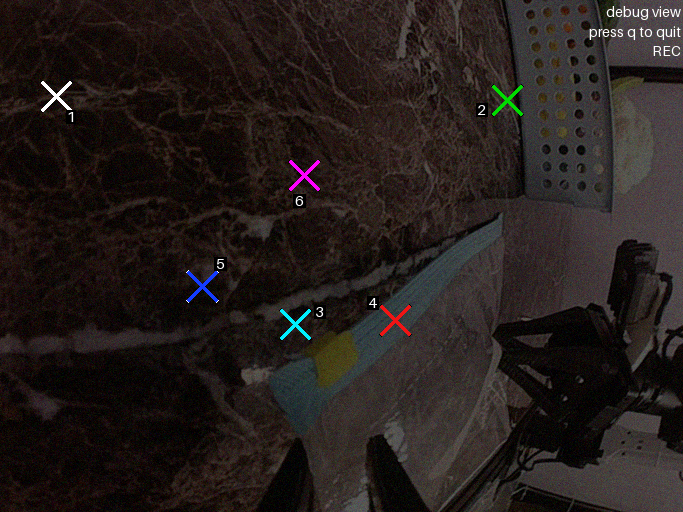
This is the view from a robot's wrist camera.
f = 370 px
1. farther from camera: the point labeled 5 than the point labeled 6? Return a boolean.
false
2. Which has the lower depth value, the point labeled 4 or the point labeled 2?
point labeled 4
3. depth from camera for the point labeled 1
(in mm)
54
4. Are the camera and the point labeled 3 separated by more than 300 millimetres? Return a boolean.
false
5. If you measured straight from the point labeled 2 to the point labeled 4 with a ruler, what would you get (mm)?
210
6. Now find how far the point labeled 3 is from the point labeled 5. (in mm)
35
